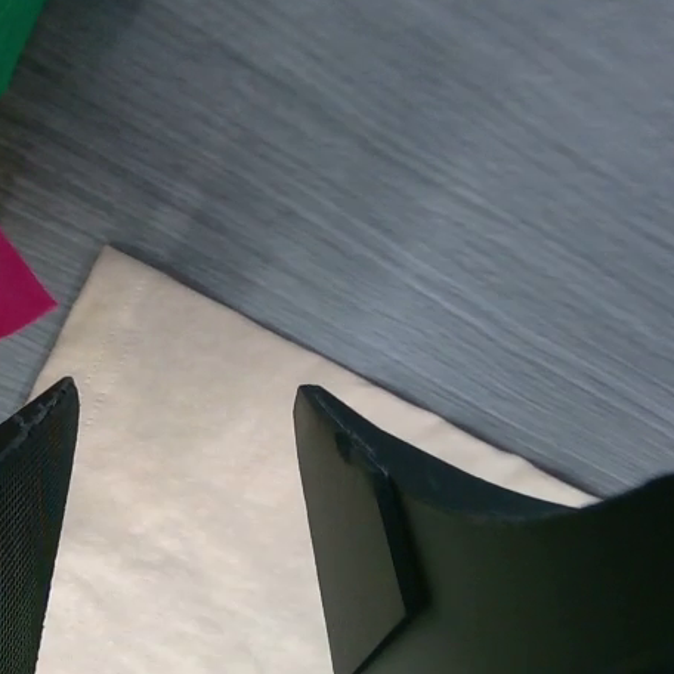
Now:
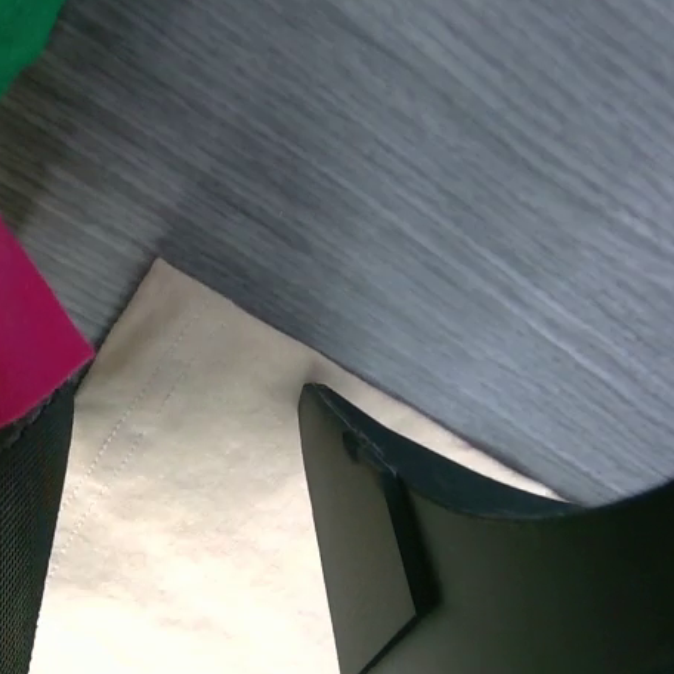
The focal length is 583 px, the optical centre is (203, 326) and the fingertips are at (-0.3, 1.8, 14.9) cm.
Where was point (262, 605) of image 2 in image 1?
[217, 541]
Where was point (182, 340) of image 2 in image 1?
[130, 310]
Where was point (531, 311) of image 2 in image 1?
[403, 269]
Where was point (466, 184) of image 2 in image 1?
[340, 172]
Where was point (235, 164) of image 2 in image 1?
[159, 167]
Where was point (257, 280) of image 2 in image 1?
[186, 258]
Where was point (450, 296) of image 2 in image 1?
[338, 261]
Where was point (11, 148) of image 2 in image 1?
out of view
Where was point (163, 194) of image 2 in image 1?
[105, 194]
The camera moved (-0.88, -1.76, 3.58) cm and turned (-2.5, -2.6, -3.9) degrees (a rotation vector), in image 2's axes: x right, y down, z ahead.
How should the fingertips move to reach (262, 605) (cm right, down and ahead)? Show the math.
In image 1: (217, 541)
Lens distortion: small
Corrected for the turn = (217, 541) rotated by (2.5, 2.6, 3.9) degrees = (229, 514)
Parallax in y = 514 − 605 = -91 px
Pixels from centre = 514 − 326 = 188 px
Depth = (focal length × move down − pixels from centre × move ahead) / parallax = (583 × (-1.76) − 188 × 3.58) / (-91) = (-1026.08 − 673.04) / (-91) = -1699.12 / (-91) = 18.7 cm
Right of the camera = (x − centre x) × depth / focal length = (262 − 203) × 18.7 / 583 = 1.9 cm
Down from the camera = (y − centre y) × depth / focal length = (605 − 326) × 18.7 / 583 = 8.9 cm
From the fingertips = (right, down, depth) − fingertips = (1.9, 8.9, 18.7) − (-0.3, 1.8, 14.9) = (2.2, 7.1, 3.8) cm
Would the fingertips close on that exact spot? no
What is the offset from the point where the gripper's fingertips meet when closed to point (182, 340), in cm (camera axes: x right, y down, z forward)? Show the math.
In image 1: (130, 310)
Lens distortion: small
Corrected for the turn = (130, 310) rotated by (2.5, 2.6, 3.9) degrees = (159, 281)
Parallax in y = 281 − 340 = -59 px
Pixels from centre = 281 − 326 = -45 px
Depth = (focal length × move down − pixels from centre × move ahead) / parallax = (583 × (-1.76) − (-45) × 3.58) / (-59) = (-1026.08 − (-161.1)) / (-59) = -864.98 / (-59) = 14.7 cm
Right of the camera = (x − centre x) × depth / focal length = (182 − 203) × 14.7 / 583 = -0.5 cm
Down from the camera = (y − centre y) × depth / focal length = (340 − 326) × 14.7 / 583 = 0.4 cm
From the fingertips = (right, down, depth) − fingertips = (-0.5, 0.4, 14.7) − (-0.3, 1.8, 14.9) = (-0.2, -1.4, -0.2) cm
Would the fingertips close on that exact spot? maybe
